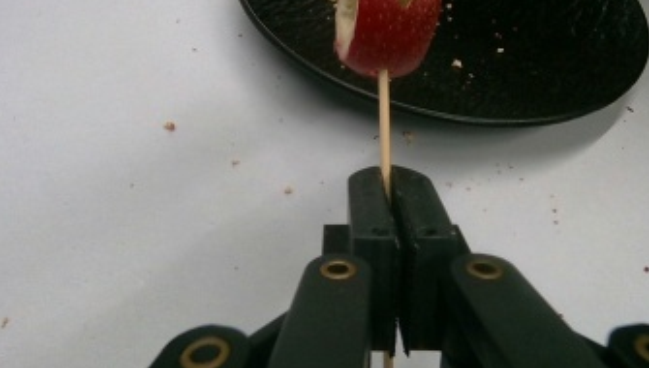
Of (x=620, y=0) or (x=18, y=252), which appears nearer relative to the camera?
(x=18, y=252)

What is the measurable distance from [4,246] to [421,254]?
13.7 cm

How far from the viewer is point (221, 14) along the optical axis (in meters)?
0.213

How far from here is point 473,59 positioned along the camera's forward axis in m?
0.192

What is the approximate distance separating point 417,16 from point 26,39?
0.187 metres

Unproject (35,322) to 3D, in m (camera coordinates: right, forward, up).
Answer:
(-0.085, 0.127, -0.041)

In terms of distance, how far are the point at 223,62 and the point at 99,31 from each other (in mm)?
62

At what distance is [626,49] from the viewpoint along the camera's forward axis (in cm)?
18.9

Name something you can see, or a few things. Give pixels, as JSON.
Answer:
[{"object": "thin wooden skewer", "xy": [382, 124]}]

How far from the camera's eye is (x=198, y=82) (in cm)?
18.6

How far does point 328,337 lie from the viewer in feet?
0.185

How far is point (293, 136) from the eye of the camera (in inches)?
6.78

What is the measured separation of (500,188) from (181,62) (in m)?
0.149

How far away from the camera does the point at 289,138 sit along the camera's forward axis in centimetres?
17.2

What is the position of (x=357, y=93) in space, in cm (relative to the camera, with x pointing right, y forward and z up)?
(1.2, 15.7, 3.4)

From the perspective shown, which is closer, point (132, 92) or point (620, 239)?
point (620, 239)

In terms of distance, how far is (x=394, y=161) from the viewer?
16.8 cm

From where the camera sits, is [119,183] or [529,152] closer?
[119,183]
